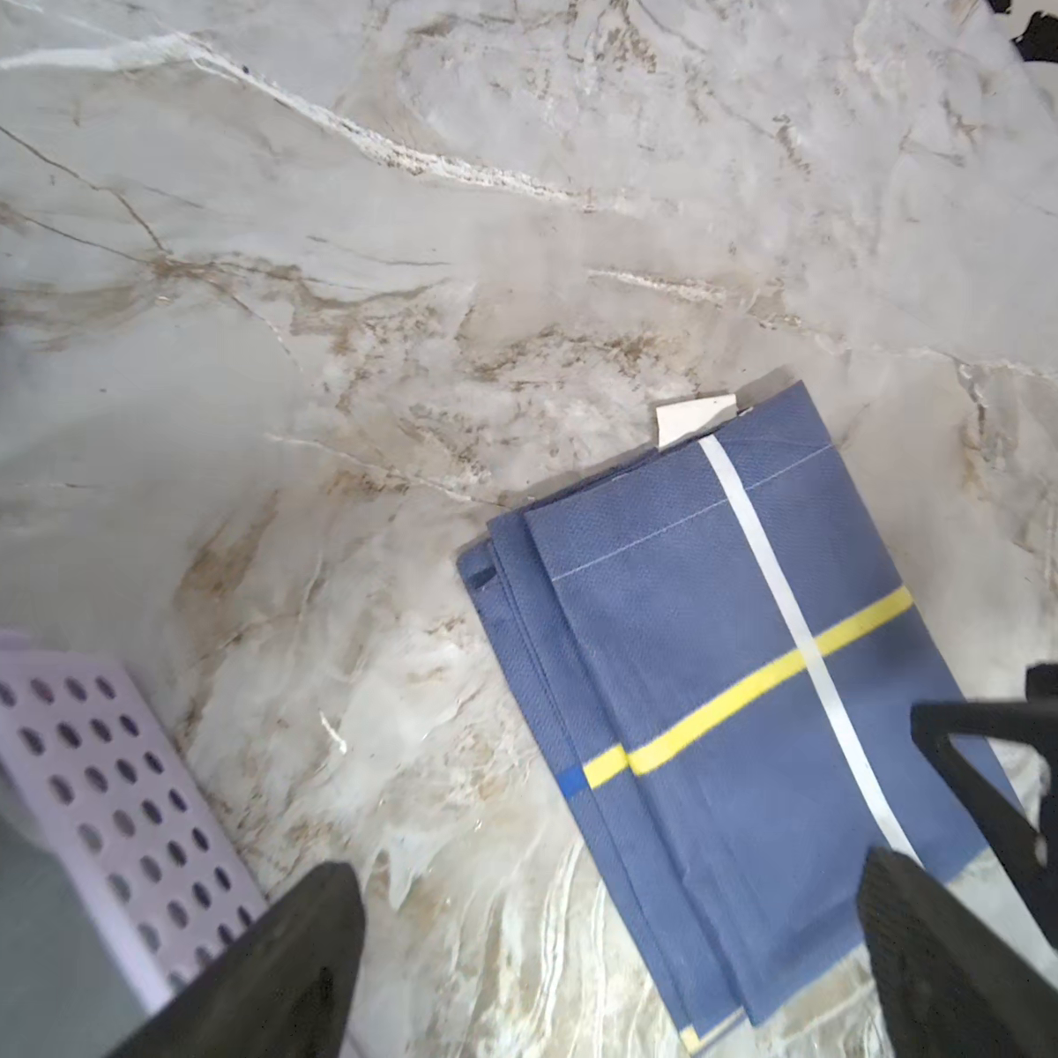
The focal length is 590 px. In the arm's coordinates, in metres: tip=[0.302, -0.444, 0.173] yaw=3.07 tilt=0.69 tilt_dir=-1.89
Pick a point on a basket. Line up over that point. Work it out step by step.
Basket: pixel (115, 779)
Spot straight below the gripper: (541, 749)
Error right in the image ~ -0.134 m
Error up in the image ~ -0.001 m
Image right, in the arm's axes = (cos(yaw), sin(yaw)) = (cos(3.07), sin(3.07)) = (-0.997, 0.072)
Image up, in the arm's axes = (-sin(yaw), cos(yaw)) = (-0.072, -0.997)
Move = error right * image right + error up * image up = -0.134 * (-0.997, 0.072) + (-0.001) * (-0.072, -0.997) = (0.134, -0.009) m
Target = tip + move = (0.302, -0.444) + (0.134, -0.009) = (0.436, -0.453) m
Distance to move = sqrt(0.134**2 + (-0.009)**2) = 0.134 m
Lined up before moving (within 0.02 m)? 0.134 >= 0.02, so no
